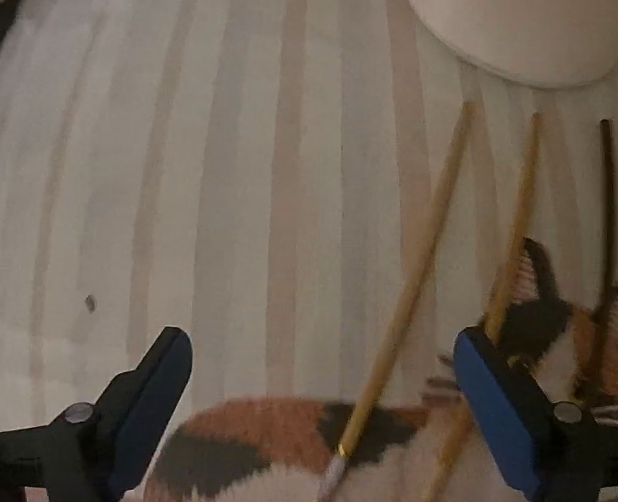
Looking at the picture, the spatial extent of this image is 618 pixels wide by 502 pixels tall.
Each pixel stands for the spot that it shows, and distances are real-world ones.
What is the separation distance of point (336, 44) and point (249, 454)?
0.768 ft

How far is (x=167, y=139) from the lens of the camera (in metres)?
0.217

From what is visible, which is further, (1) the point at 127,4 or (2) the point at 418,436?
(1) the point at 127,4

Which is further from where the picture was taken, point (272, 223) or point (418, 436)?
point (272, 223)

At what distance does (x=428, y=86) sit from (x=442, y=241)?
89 mm

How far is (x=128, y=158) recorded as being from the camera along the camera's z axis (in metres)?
0.218

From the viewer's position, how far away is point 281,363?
0.190 meters

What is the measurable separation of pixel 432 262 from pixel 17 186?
0.278 metres

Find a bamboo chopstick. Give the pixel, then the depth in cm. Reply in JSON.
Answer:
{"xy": [416, 289], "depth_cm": 18.9}

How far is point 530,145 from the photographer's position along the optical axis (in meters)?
0.191

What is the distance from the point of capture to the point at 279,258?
20.0cm

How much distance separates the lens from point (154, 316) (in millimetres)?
201

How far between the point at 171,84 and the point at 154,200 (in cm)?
7.6

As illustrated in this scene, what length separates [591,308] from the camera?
0.569 ft

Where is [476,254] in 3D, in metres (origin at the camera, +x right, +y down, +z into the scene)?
(0.084, 0.003, 0.188)

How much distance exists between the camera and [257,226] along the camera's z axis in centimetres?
20.4

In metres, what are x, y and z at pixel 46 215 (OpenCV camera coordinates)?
(-0.173, -0.020, 0.219)

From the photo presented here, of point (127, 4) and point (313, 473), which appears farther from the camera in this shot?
point (127, 4)
